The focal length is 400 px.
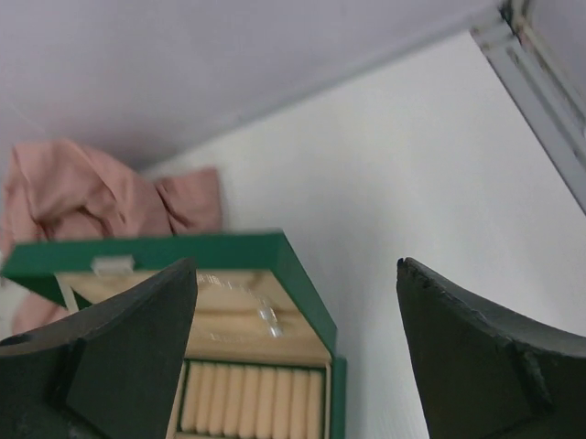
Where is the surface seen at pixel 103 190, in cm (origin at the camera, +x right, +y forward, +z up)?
(-23.1, 48.3, 3.5)

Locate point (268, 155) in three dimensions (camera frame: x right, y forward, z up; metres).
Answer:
(-0.032, 0.533, 0.085)

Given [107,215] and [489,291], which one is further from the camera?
[107,215]

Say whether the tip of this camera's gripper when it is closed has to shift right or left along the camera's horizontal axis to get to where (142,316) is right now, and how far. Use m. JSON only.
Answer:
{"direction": "left", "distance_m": 0.038}

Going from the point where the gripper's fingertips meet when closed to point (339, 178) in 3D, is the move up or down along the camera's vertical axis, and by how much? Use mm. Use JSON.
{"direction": "up", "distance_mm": 67}

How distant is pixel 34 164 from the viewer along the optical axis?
0.44 m

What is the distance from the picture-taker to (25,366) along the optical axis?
0.185 feet

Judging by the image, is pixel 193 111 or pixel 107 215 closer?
pixel 107 215

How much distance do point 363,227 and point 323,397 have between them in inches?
7.48

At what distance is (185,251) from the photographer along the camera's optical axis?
0.852 ft

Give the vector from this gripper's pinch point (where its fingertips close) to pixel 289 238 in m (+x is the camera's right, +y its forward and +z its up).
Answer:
(-0.004, 0.331, -0.005)

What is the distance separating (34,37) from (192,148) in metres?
0.23

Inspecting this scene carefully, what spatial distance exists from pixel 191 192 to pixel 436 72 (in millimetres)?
345

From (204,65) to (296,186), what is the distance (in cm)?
18.4

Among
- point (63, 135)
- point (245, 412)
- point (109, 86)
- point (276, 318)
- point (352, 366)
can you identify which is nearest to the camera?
point (276, 318)

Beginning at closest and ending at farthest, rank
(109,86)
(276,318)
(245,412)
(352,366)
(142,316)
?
(142,316)
(276,318)
(245,412)
(352,366)
(109,86)

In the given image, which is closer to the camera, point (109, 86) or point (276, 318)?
point (276, 318)

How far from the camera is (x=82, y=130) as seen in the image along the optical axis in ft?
1.72

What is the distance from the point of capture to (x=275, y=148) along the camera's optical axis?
0.53 m

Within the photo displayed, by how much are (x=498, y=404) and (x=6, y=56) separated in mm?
518

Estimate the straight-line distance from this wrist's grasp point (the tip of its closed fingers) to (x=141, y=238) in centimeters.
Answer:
16.5

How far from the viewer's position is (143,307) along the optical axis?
9.8 centimetres

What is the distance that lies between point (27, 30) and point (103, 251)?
27.1cm

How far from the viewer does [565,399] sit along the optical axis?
0.06 meters

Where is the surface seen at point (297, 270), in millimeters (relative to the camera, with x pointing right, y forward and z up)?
(3, 273, -35)

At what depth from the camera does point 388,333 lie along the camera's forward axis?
1.338ft

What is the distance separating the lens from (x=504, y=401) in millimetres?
70
